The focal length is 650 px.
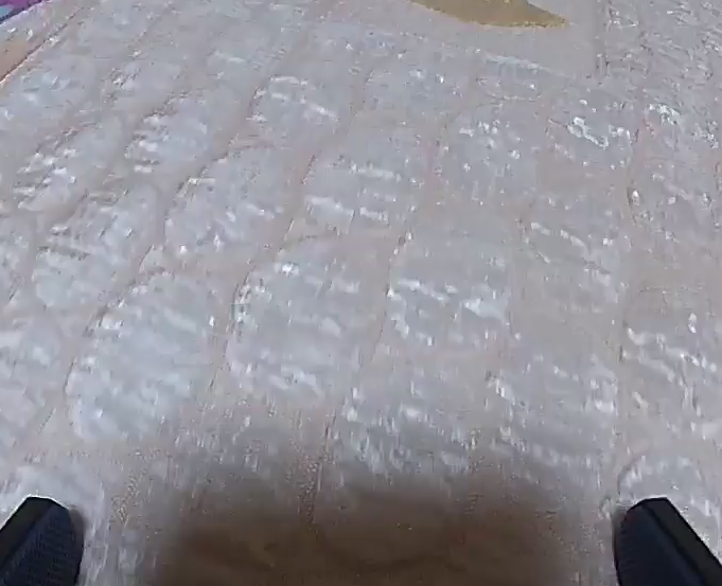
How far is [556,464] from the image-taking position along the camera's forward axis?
0.118 metres

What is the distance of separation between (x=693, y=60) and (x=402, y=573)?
213mm

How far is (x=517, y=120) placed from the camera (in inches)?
7.22

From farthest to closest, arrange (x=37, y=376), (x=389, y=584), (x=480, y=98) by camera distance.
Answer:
(x=480, y=98) → (x=37, y=376) → (x=389, y=584)

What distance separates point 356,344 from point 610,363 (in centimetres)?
5.4

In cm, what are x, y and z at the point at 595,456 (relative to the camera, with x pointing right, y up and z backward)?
(4.6, -3.2, -11.9)

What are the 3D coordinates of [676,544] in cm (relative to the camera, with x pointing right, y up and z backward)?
(4.9, -3.8, -8.7)

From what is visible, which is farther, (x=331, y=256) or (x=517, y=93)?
(x=517, y=93)

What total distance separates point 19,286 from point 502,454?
0.115m

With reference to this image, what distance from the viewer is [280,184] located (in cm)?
16.3

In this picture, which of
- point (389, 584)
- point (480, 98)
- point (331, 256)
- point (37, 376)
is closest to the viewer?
point (389, 584)

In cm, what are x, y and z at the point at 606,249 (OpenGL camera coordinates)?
(6.1, 1.1, -15.2)

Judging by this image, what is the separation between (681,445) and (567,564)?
0.036 m

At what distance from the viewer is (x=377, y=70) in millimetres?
197

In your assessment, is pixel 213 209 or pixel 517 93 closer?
pixel 213 209

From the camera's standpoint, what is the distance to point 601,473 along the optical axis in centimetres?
11.6

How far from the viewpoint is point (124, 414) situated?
0.398 feet

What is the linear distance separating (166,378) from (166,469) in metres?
0.020

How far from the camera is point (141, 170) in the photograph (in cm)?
16.6

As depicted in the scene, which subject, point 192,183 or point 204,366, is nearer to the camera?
point 204,366

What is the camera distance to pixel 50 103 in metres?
0.185

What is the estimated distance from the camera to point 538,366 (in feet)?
0.431
